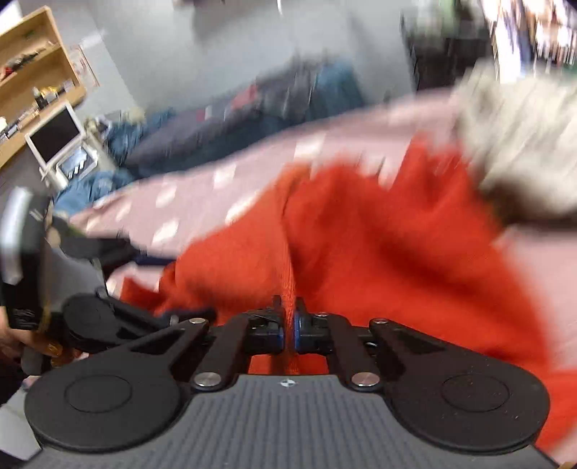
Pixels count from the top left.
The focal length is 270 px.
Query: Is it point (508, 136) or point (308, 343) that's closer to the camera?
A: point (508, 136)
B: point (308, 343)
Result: B
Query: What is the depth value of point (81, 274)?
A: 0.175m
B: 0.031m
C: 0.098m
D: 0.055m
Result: A
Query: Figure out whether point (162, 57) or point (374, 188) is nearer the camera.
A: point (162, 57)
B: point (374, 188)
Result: B
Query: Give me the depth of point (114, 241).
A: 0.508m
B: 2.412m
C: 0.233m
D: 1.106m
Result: C
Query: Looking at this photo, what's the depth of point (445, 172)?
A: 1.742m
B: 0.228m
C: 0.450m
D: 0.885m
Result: B
